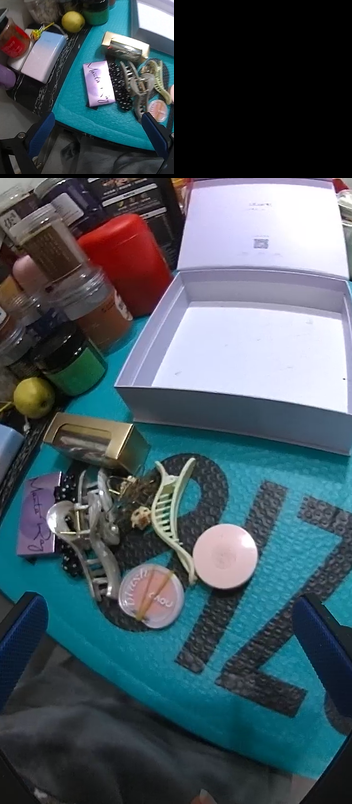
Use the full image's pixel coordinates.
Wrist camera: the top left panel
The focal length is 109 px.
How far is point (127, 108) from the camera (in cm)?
21.3
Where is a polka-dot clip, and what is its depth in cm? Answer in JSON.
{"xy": [119, 89], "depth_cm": 21.9}
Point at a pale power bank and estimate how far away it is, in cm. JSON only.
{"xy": [44, 57], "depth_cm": 22.4}
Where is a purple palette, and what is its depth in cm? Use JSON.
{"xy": [97, 83], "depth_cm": 22.2}
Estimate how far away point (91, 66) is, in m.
0.23
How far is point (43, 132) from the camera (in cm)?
7.9
